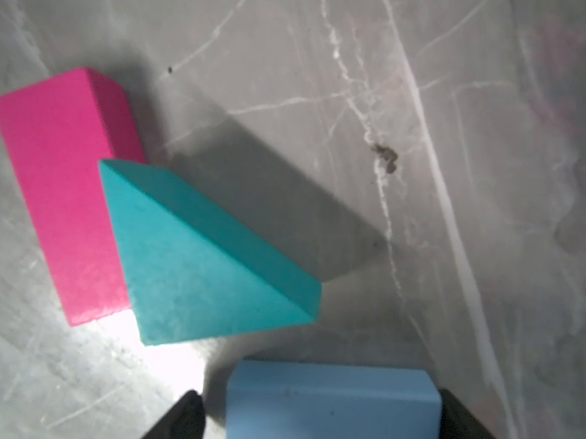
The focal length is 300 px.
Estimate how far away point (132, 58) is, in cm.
8.8
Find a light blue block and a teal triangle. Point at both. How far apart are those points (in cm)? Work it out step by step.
Light blue block: at (328, 428), depth ≈ 8.0 cm
Teal triangle: at (202, 266), depth ≈ 6.5 cm
Gap across the image ≈ 5.2 cm
Depth gap = 8.0 - 6.5 = 1.5 cm
Straight-line distance = √(gap across the image² + depth gap²) = √(5.2² + 1.5²) = 5.4 cm
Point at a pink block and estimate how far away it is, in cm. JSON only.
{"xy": [64, 196], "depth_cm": 7.6}
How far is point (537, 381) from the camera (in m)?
0.095
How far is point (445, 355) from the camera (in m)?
0.095
